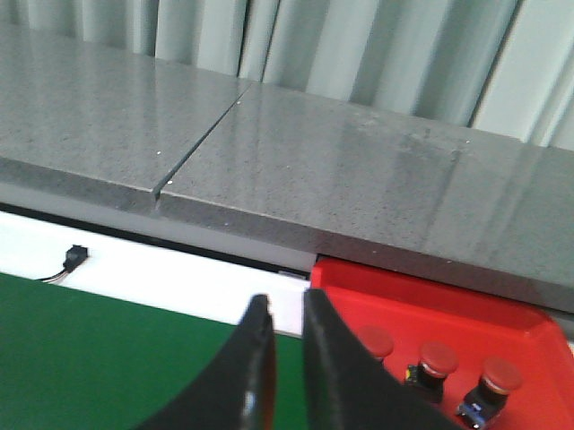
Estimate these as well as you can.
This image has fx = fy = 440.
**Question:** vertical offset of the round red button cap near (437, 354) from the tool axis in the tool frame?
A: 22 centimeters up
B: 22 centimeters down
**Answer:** B: 22 centimeters down

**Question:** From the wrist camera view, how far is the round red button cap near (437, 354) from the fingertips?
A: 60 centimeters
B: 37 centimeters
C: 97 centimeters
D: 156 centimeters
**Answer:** B: 37 centimeters

